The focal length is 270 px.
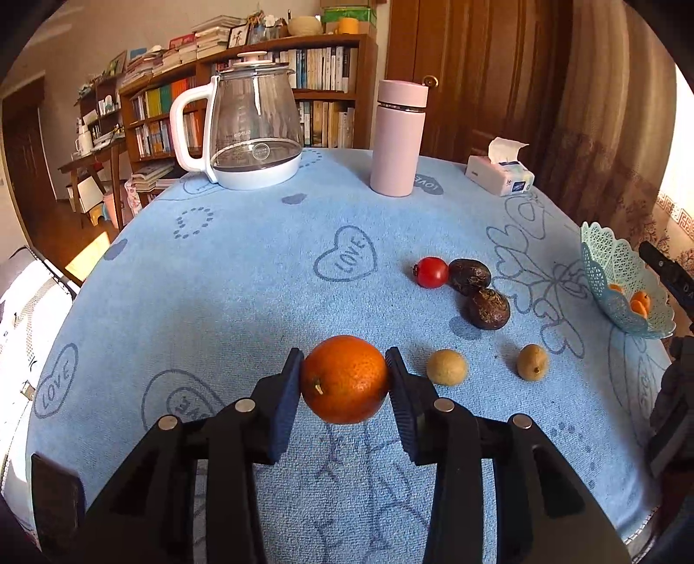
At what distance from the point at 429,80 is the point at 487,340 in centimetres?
120.2

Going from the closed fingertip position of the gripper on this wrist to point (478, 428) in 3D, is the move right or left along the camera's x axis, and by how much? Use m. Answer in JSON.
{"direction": "right", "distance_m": 0.039}

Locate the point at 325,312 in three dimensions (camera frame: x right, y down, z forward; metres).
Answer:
(-0.014, 0.020, 0.205)

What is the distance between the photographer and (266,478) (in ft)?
0.375

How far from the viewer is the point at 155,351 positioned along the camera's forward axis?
16.1 centimetres

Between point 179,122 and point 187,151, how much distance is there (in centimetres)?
5.1

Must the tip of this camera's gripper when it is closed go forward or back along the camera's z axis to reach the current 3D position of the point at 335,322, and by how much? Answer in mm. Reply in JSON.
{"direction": "forward", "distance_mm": 68}

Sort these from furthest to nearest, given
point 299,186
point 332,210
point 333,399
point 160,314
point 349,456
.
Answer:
point 299,186 > point 332,210 > point 160,314 > point 349,456 > point 333,399

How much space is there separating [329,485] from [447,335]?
13.9cm

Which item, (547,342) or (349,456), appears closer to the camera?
(349,456)

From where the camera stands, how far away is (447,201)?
36.0 centimetres

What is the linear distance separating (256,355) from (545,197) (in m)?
0.625

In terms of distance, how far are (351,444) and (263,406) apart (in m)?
0.087

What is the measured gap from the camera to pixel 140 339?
0.164 m

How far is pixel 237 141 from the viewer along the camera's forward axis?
31.3 centimetres

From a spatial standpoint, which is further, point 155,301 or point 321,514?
point 155,301

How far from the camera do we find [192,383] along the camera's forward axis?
15.1 centimetres

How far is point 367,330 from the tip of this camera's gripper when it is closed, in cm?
6.8

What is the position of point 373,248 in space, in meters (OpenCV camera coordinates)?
(0.029, -0.038, 0.266)

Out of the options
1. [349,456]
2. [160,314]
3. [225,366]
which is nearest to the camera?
[349,456]

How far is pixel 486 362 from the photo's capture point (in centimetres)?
17.8

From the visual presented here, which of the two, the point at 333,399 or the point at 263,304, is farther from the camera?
the point at 263,304

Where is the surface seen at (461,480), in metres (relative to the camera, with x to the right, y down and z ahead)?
(0.027, 0.045, 0.045)

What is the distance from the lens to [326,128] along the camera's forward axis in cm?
100.3

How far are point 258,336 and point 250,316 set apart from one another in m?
0.021

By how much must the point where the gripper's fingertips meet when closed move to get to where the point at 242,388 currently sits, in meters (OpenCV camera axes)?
(-0.066, 0.031, 0.025)

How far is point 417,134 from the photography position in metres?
0.302
